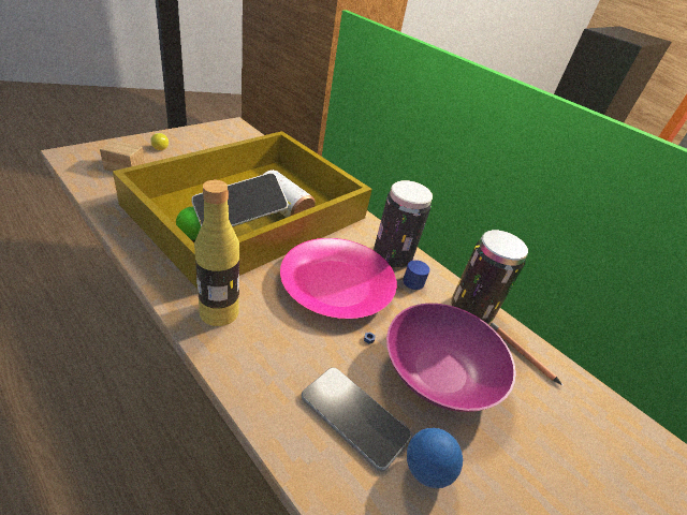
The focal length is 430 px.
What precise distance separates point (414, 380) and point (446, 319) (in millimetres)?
124

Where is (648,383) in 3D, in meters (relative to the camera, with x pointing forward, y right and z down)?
(1.000, 0.704, 0.291)

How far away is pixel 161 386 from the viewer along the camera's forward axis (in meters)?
1.39

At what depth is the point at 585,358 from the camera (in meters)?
1.09

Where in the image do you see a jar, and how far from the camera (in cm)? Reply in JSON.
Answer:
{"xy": [490, 274], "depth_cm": 68.4}

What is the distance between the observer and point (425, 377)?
0.65 meters

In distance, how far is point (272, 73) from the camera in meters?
1.93

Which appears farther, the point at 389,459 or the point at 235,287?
the point at 235,287

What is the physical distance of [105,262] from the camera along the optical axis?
1770 millimetres

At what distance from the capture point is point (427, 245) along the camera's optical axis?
1.36 m

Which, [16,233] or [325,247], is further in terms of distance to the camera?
[16,233]

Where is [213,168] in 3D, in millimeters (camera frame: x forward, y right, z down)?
(948, -285, -194)

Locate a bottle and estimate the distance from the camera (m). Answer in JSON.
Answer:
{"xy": [217, 259], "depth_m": 0.579}

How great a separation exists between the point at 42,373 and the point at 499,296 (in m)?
1.40

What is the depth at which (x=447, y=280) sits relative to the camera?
0.84 m

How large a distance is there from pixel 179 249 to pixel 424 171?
0.79 m

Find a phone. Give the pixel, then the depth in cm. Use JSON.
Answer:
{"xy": [249, 200], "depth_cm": 78.9}

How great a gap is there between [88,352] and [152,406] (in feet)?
1.03

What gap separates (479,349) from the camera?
687mm

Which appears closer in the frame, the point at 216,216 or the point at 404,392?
the point at 216,216

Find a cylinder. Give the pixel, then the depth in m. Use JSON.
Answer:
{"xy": [415, 275], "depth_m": 0.778}
